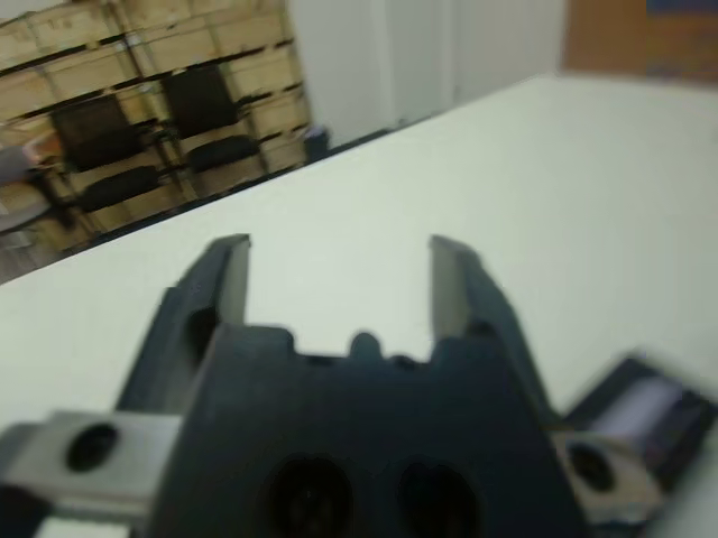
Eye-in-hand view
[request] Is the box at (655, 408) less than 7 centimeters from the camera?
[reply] No.
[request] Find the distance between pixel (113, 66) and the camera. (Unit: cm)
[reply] 217.4 centimeters.
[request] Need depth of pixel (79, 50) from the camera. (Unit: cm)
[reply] 207.1 centimeters.
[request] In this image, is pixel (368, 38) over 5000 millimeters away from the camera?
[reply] No.
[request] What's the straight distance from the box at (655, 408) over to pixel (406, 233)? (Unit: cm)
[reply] 24.6 centimeters.
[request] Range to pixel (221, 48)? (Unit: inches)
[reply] 91.5 inches.
